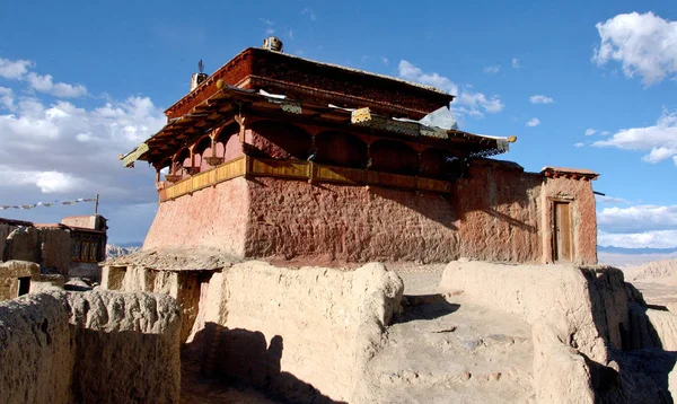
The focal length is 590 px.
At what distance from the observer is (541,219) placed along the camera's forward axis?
18.6m

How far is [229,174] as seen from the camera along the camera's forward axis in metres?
14.6

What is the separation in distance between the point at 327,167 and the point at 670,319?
8.15 m

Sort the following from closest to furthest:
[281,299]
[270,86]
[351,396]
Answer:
[351,396]
[281,299]
[270,86]

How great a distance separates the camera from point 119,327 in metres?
6.96

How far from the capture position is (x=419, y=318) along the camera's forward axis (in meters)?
7.95

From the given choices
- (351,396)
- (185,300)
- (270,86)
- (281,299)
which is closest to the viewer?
(351,396)

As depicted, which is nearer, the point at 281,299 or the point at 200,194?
the point at 281,299

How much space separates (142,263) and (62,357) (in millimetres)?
8767

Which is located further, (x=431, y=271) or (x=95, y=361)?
(x=431, y=271)

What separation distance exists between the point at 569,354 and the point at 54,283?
345 inches

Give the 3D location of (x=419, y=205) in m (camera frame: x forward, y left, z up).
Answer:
(16.44, -2.24, -0.11)

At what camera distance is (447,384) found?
21.0ft

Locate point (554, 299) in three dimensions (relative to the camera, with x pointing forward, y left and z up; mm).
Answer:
(7496, -2733, -1234)

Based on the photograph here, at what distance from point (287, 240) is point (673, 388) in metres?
8.65

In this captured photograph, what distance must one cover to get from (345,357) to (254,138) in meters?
7.62

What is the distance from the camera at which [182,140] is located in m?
17.4

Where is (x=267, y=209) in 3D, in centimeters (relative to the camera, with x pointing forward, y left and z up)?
(1389, 165, -17)

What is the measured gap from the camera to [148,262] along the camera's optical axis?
46.9 ft

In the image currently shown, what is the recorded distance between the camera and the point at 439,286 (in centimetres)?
1025

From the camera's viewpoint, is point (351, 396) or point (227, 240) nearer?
point (351, 396)

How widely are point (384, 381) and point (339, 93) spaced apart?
1211 cm

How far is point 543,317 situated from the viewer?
7.37 meters
